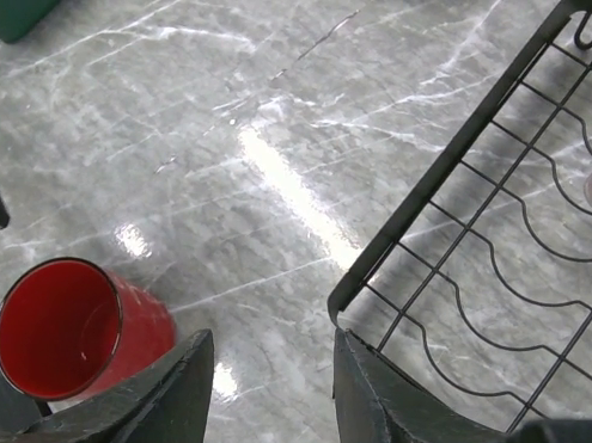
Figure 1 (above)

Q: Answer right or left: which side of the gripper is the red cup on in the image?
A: Left
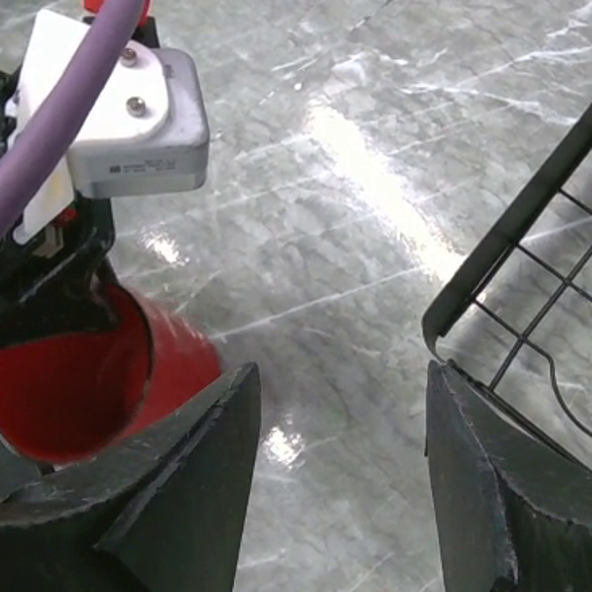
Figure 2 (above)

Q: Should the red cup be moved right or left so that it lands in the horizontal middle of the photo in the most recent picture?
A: Right
